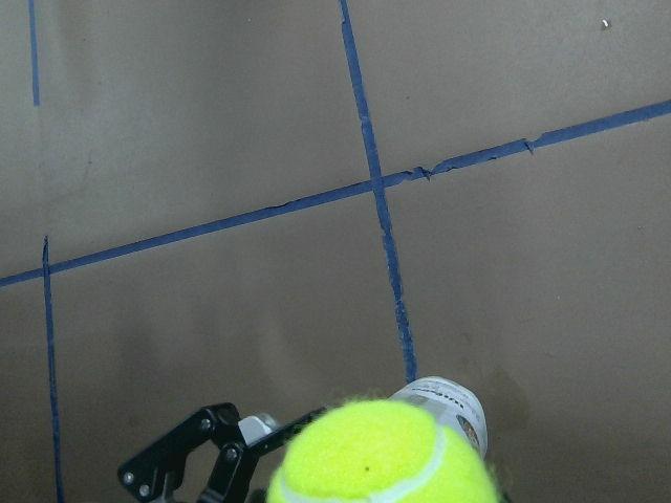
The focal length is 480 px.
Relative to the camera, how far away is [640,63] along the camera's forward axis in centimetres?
36.7

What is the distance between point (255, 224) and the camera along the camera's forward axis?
46.8cm

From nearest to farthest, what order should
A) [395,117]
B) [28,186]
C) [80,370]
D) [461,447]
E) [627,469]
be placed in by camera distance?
[461,447] < [627,469] < [395,117] < [80,370] < [28,186]

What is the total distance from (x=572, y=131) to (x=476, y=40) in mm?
113

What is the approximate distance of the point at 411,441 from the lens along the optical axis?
12.9 cm

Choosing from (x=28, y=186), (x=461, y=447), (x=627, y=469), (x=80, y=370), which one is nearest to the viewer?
(x=461, y=447)

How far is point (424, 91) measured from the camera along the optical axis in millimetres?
423

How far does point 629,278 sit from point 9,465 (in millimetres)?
656

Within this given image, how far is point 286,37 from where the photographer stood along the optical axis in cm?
47.7

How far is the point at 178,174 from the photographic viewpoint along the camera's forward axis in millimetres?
506

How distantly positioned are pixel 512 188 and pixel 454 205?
47mm

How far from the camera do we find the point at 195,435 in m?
0.242

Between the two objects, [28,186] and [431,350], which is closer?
[431,350]

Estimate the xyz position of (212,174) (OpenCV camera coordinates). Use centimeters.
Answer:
(-12.6, -7.6, 49.1)

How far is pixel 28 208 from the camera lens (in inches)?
22.71

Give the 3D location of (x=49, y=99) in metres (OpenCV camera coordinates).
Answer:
(-0.346, -0.182, 0.583)

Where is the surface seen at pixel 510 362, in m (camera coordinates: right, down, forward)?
(0.135, 0.087, 0.377)

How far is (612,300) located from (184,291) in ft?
1.251

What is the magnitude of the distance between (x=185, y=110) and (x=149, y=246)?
0.148 m

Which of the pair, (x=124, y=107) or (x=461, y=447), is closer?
(x=461, y=447)

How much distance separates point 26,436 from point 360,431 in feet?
1.853

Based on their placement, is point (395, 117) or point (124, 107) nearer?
point (395, 117)

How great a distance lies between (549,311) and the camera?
1.218 ft
